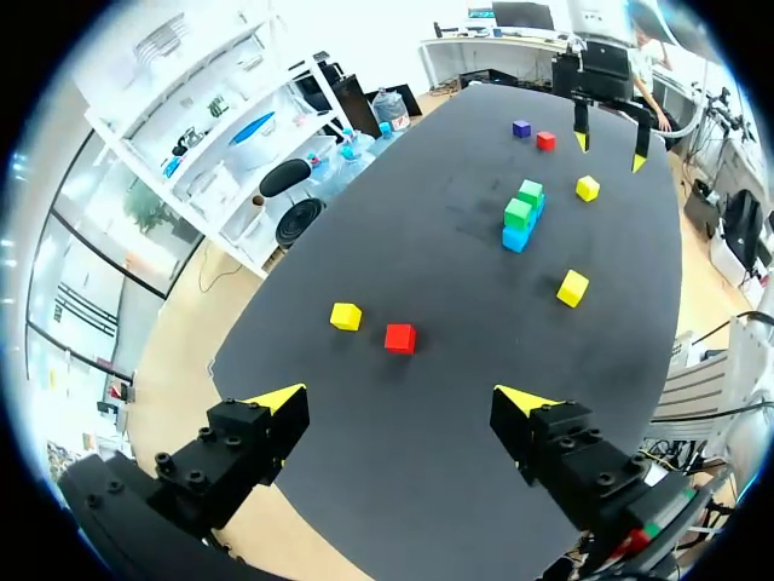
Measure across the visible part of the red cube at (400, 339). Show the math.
Actual span ≈ 3.7 cm
Endpoints: (385, 339), (415, 339)
Span in the image = 415 − 385 = 30 px
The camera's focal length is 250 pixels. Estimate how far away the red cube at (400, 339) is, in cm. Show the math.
Distance = focal length × actual span / span in the image = 250 × 3.7 / 30 = 30.8 cm
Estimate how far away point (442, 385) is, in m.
0.292
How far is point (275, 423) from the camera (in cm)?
7.7
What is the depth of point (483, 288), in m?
0.329
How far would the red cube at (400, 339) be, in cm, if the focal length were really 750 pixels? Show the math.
Distance = focal length × actual span / span in the image = 750 × 3.7 / 30 = 92.5 cm
